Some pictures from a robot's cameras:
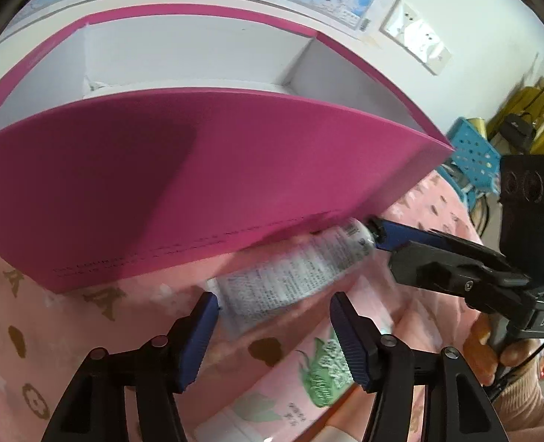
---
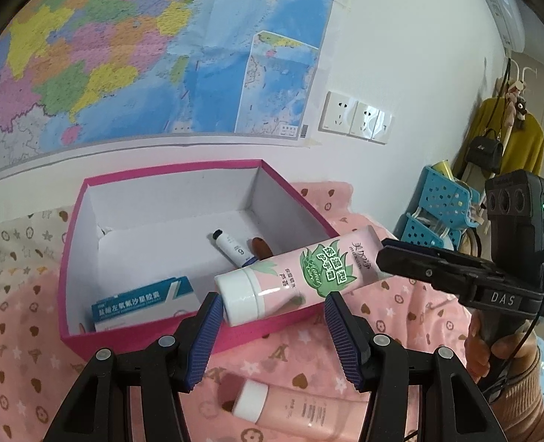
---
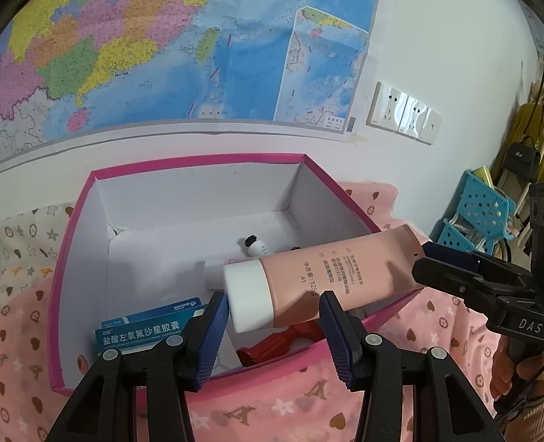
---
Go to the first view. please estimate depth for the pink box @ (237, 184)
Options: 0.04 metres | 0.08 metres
0.08 metres
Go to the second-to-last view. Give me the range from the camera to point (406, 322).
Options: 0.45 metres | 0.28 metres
0.28 metres
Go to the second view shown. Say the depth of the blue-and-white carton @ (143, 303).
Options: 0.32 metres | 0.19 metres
0.19 metres
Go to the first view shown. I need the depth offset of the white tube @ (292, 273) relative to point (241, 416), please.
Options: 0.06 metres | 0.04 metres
0.06 metres
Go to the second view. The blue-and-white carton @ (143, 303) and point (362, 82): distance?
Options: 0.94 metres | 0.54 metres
0.54 metres
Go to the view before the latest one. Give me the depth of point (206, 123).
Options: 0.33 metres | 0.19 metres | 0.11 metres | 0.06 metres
0.33 metres
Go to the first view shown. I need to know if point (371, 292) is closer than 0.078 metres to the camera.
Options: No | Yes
No
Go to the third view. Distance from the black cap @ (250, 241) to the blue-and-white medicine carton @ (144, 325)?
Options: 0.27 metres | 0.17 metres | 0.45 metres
0.17 metres
